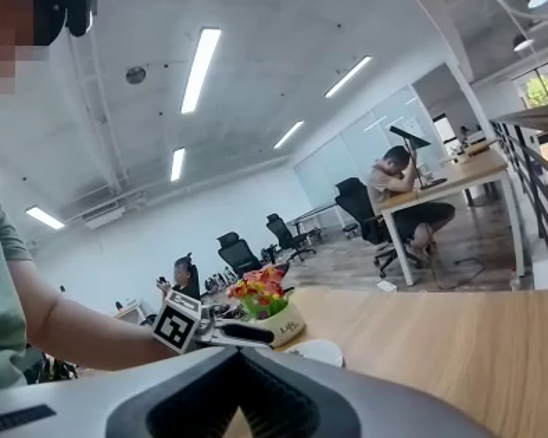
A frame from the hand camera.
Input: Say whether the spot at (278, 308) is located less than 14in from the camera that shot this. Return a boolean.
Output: false
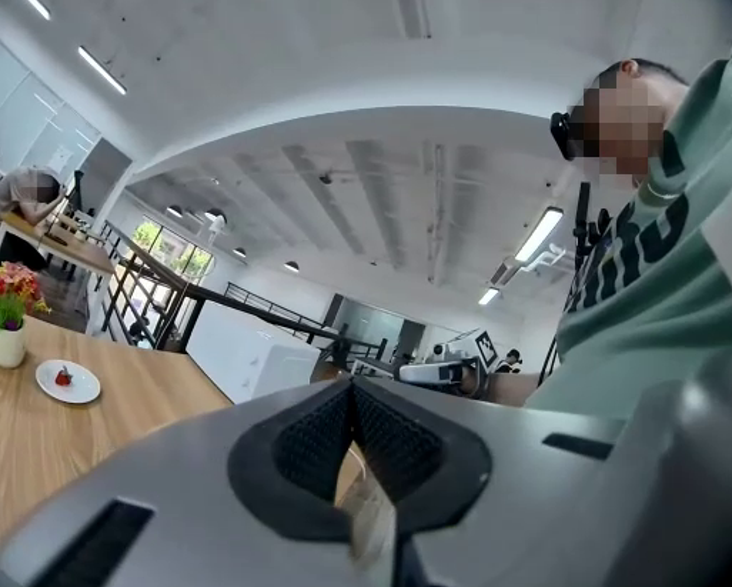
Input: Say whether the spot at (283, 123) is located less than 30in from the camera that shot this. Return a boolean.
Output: false
